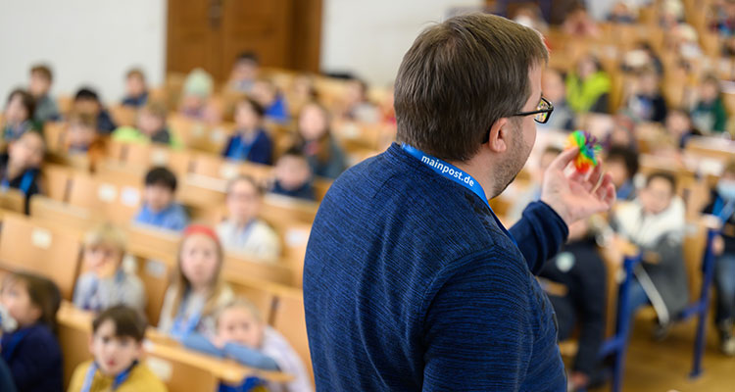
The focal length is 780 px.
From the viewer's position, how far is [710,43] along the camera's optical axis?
35.7 ft

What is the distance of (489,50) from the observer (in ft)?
2.97

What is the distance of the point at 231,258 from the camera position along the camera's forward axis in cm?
351

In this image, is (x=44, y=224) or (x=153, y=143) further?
(x=153, y=143)

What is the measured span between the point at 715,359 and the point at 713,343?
9.1 inches

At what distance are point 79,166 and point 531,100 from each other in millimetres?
4636

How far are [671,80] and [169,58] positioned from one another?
5.41 metres

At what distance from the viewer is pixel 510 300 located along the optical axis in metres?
0.88

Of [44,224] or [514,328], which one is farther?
[44,224]

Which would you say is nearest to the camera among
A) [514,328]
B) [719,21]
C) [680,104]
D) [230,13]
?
[514,328]

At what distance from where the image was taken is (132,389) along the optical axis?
2334mm

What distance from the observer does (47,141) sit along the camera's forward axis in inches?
226

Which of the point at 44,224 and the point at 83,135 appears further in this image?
the point at 83,135

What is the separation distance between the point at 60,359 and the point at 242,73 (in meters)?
5.61

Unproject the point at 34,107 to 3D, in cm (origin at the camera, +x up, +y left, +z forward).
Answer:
(65, 243, 570)

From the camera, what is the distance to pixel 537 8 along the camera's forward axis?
11.5 metres

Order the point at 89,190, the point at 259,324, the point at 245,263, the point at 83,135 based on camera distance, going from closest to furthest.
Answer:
the point at 259,324 < the point at 245,263 < the point at 89,190 < the point at 83,135

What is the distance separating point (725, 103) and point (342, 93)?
373cm

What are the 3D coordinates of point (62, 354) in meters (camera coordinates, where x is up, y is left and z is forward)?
(-0.57, 1.09, 2.79)

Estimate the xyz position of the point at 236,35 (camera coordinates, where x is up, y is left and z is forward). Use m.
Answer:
(1.89, 1.55, 9.24)

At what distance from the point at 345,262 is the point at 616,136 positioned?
4.76 meters

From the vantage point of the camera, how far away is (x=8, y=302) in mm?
2775

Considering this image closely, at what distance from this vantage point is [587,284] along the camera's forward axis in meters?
3.26
